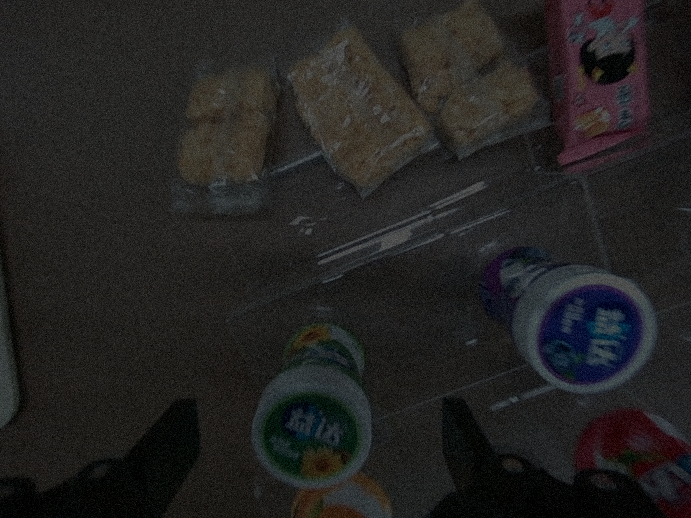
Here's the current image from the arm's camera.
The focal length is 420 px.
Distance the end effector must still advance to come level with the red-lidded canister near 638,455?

0.7 inches ahead.

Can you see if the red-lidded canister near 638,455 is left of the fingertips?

no

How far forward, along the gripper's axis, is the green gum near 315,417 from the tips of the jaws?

Around 1.0 inches forward.

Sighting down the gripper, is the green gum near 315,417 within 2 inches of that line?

yes

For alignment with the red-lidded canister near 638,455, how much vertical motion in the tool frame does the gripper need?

A correction of 1.3 inches down.

